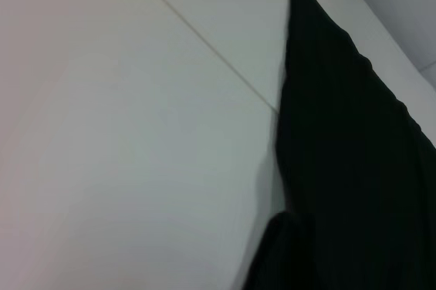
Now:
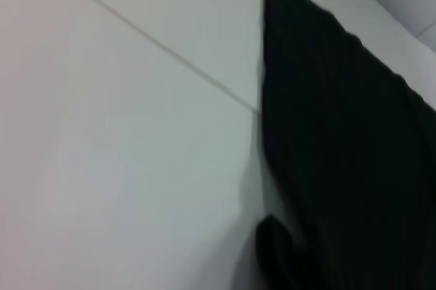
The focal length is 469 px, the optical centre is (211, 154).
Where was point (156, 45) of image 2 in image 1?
[193, 34]
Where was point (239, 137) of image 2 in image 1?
[258, 133]
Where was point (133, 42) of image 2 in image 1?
[174, 27]
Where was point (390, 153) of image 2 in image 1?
[388, 173]
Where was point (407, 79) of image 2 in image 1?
[408, 108]
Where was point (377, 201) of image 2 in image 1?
[374, 214]
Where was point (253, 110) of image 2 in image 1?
[272, 109]
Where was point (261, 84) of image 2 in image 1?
[281, 88]
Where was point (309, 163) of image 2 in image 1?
[318, 168]
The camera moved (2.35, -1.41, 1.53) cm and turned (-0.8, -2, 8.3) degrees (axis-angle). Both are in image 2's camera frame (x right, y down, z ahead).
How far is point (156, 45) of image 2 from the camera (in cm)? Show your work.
Match in image 1: (193, 34)
Lens distortion: small
Corrected for the turn = (193, 34) rotated by (0.8, 2, -8.3) degrees = (192, 30)
Shift in x = 192 − 156 = 36 px
Pixels from centre = 192 − 211 = -19 px
Depth = (focal length × move right − pixels from centre × move ahead) ÷ shift = (469 × 2.35 − (-19) × 1.53) ÷ 36 = (1102.15 − (-29.07)) ÷ 36 = 1131.22 ÷ 36 = 31.4 cm
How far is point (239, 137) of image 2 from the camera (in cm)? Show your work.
Match in image 1: (258, 133)
Lens distortion: small
Corrected for the turn = (258, 133) rotated by (0.8, 2, -8.3) degrees = (271, 119)
Shift in x = 271 − 239 = 32 px
Pixels from centre = 271 − 211 = 60 px
Depth = (focal length × move right − pixels from centre × move ahead) ÷ shift = (469 × 2.35 − 60 × 1.53) ÷ 32 = (1102.15 − 91.8) ÷ 32 = 1010.35 ÷ 32 = 31.6 cm
